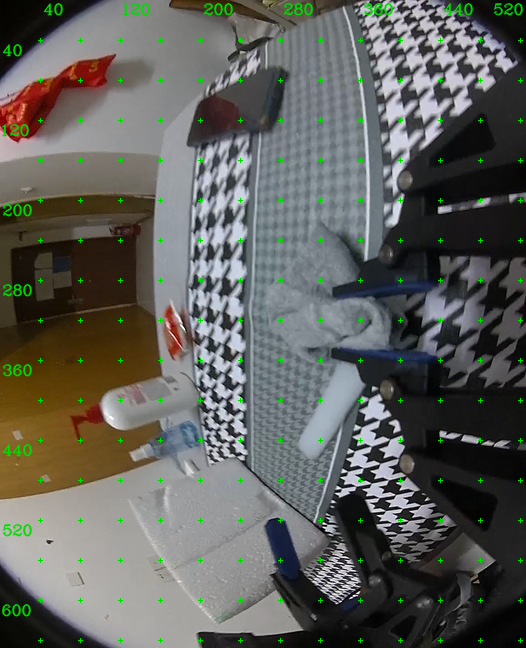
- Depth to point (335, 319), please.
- 11cm.
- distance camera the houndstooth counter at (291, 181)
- 17cm.
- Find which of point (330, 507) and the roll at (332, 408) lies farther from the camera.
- Point (330, 507).
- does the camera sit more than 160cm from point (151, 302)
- Yes.
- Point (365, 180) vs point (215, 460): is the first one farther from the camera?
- No.
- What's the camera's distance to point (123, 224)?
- 276cm.
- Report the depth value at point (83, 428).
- 100cm.
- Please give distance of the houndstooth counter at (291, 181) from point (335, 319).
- 12cm.
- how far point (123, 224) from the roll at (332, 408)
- 365cm.
